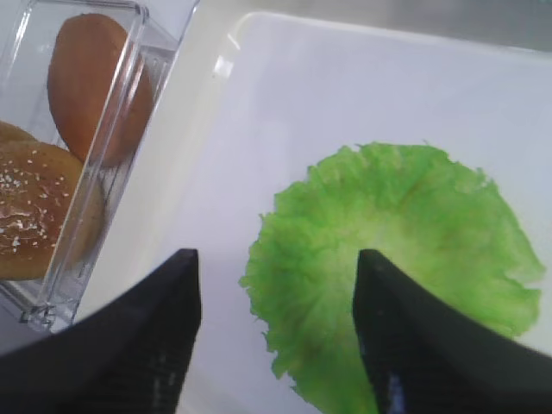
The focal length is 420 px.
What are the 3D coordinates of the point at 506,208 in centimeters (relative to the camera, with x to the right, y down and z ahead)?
(8.2, 0.5, 15.3)

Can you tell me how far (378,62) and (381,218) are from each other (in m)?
0.08

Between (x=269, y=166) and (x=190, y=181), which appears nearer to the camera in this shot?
(x=269, y=166)

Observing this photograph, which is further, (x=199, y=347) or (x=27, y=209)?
(x=27, y=209)

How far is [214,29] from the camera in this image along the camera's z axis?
0.840 feet

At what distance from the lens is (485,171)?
180 millimetres

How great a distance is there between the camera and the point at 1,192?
0.26 meters

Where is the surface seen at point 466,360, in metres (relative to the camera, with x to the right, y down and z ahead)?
(0.028, 0.025, 0.063)

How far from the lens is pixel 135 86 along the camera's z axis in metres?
0.25

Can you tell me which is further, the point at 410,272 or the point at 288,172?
the point at 288,172

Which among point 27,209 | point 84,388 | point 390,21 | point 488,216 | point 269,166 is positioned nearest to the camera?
point 84,388

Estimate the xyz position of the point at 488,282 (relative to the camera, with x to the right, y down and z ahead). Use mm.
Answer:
(76, 32, 153)

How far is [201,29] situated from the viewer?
0.823 feet

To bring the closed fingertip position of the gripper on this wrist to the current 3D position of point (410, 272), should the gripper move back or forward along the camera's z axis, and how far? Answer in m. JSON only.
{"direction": "forward", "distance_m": 0.046}

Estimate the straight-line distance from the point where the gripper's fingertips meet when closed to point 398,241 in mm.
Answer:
70

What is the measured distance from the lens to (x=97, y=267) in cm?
25.4

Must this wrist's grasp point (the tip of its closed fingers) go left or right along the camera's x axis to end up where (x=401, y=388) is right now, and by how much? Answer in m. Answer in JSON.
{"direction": "right", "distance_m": 0.024}

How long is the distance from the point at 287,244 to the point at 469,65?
4.54 inches

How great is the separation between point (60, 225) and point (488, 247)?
237 mm

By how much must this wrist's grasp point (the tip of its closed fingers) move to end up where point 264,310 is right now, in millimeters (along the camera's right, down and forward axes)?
(-6, 30, 78)

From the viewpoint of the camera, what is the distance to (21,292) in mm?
255

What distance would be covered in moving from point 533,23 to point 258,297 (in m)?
0.17

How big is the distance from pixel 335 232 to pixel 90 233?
15.3 centimetres

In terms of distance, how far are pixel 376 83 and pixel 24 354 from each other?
0.19 metres

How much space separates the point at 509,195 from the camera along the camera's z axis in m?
0.17

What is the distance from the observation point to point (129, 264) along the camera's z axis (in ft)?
0.87

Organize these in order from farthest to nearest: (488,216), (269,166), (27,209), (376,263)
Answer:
(27,209)
(269,166)
(488,216)
(376,263)
